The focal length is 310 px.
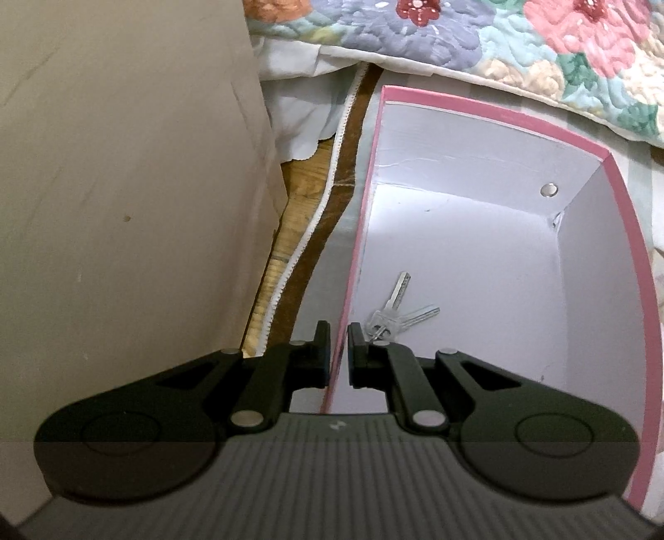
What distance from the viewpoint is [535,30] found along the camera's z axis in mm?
185

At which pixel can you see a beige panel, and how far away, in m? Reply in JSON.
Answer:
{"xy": [124, 187], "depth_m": 0.091}

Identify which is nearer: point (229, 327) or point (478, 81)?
point (229, 327)

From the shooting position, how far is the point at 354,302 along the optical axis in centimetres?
23.6

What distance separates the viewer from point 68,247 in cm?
7.0

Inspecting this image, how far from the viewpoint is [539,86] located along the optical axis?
0.720 ft

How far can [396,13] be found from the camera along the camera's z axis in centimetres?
17.9

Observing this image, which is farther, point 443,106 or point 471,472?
point 443,106

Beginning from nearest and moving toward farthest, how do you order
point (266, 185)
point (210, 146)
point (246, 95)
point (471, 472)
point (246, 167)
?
point (471, 472) < point (210, 146) < point (246, 95) < point (246, 167) < point (266, 185)

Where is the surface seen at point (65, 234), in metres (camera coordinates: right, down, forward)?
(-0.081, -0.006, 0.068)

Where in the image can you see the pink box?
[625, 208]

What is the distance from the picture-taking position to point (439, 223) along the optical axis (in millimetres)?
263

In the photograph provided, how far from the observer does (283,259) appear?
26.1 cm

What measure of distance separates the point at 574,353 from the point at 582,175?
0.505 feet

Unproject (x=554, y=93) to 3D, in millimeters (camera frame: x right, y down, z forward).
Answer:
(222, -162, 221)

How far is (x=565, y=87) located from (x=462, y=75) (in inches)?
4.76

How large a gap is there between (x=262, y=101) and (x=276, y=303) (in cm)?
15.1

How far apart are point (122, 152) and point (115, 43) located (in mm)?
39

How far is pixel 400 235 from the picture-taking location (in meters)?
0.259
